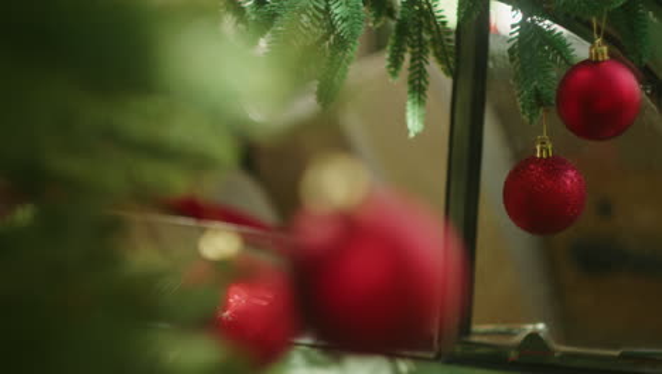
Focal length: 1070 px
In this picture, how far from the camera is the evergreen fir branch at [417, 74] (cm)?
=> Estimated at 77.8 cm.
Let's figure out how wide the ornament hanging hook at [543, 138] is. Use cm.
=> Just about 1.0 cm.
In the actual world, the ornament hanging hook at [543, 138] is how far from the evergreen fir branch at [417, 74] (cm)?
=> Best guess: 10.2 cm.
